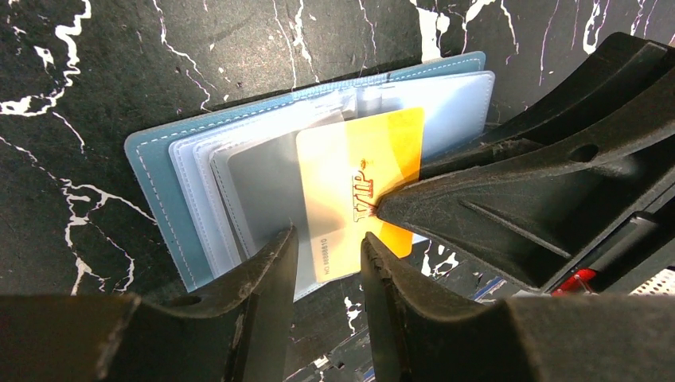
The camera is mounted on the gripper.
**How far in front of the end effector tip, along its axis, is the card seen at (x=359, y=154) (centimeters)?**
about 2.2 cm

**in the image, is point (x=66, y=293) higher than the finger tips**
no

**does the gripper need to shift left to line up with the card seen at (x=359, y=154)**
no

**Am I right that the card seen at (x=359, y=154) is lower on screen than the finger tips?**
no

